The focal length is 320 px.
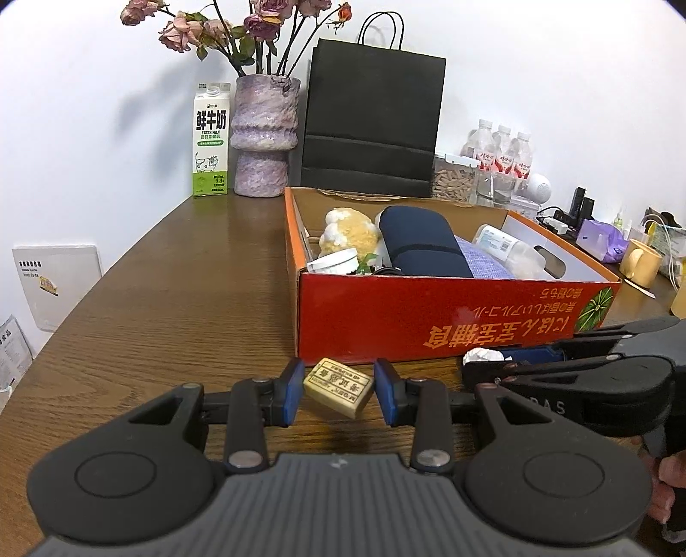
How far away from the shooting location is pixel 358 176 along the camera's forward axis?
0.590 m

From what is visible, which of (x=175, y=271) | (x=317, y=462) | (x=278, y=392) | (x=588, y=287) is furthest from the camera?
(x=175, y=271)

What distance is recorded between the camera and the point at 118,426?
60 mm

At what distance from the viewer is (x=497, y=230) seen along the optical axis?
36.9 cm

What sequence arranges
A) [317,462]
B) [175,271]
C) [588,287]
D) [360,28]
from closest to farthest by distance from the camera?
[317,462]
[588,287]
[175,271]
[360,28]

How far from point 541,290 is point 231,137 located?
57.5 cm

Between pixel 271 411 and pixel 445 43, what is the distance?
0.800 meters

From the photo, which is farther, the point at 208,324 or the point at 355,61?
the point at 355,61

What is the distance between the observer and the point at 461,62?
1.891 ft

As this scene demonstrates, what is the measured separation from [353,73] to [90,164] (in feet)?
2.227

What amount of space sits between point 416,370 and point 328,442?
0.087 m

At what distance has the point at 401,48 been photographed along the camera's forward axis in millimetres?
559

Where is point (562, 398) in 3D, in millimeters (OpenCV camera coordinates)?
(93, 46, 104)

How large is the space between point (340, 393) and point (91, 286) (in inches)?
37.67

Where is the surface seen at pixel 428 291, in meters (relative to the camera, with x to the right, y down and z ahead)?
(0.053, 0.003, 0.190)

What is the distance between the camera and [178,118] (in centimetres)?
58.5

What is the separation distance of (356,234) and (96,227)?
2.583 ft

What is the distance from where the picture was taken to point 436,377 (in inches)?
8.40

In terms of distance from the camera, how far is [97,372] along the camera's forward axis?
0.565 ft

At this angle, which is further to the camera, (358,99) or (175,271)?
(358,99)

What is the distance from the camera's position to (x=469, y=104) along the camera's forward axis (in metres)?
0.631

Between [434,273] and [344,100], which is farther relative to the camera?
[344,100]

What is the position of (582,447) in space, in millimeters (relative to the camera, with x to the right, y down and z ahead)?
(55, 37, 50)
